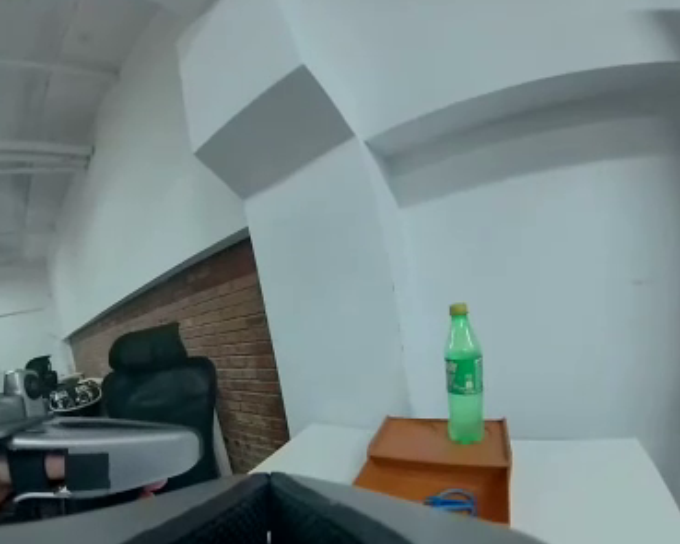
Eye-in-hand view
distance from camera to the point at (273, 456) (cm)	54.9
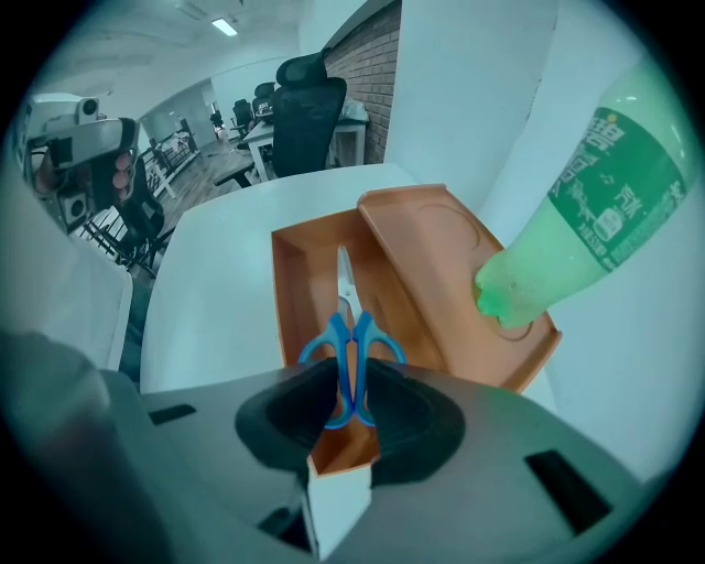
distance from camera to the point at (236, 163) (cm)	226.5
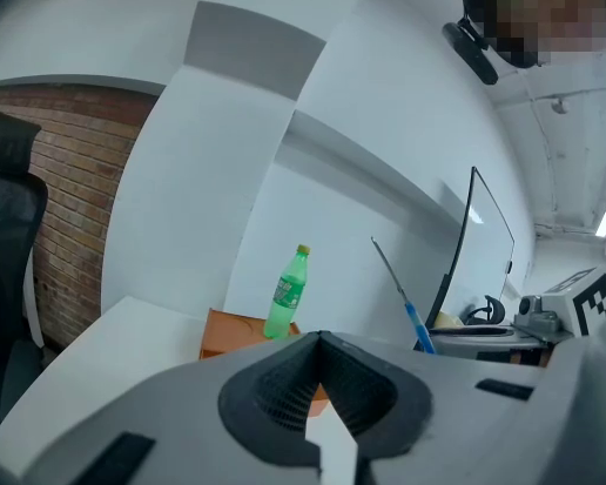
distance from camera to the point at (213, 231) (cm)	45.8
